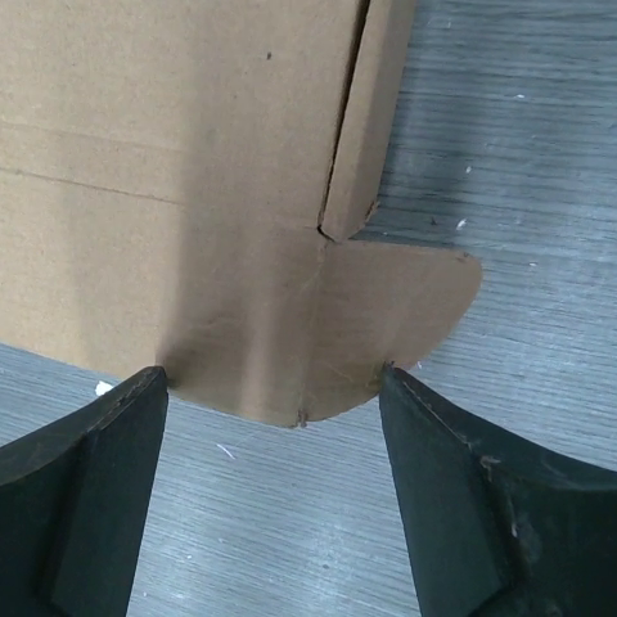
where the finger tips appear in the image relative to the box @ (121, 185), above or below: below
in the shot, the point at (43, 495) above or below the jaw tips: below
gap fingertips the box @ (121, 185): 67 millimeters
